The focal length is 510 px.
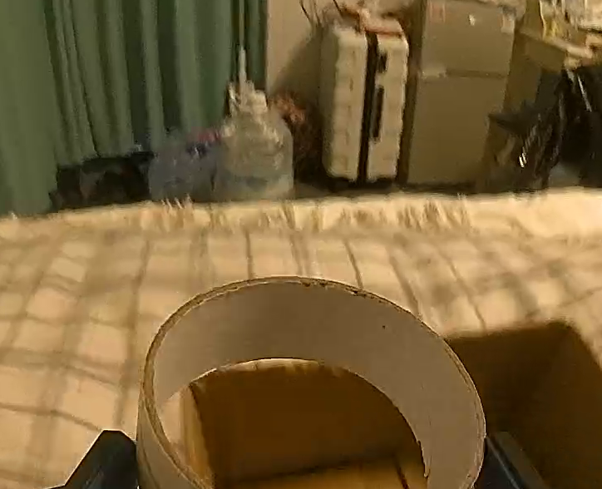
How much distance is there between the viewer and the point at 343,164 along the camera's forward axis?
1978 mm

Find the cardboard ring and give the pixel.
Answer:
(313, 442)

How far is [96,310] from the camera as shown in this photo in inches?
14.59

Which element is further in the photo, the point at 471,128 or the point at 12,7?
the point at 471,128

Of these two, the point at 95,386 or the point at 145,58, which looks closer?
the point at 95,386

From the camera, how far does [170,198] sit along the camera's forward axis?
6.050ft

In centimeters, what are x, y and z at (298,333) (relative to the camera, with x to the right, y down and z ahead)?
(-0.1, 2.5, 14.6)

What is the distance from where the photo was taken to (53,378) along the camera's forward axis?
29.6 centimetres

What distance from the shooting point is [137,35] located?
1.990 meters

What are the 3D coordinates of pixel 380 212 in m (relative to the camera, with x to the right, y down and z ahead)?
(0.106, -0.044, 0.680)

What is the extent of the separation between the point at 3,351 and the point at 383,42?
5.533ft

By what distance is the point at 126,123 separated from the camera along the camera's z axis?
2192mm

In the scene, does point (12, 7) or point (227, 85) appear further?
point (227, 85)

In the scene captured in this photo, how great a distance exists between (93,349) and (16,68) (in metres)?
1.641

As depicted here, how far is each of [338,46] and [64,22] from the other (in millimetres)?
1141

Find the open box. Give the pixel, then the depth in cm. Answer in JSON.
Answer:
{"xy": [599, 400], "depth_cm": 23.5}

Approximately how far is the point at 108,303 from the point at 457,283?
29.1cm

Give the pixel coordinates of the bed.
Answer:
(242,267)

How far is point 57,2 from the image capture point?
1774 mm

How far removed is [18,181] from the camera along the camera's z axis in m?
1.594
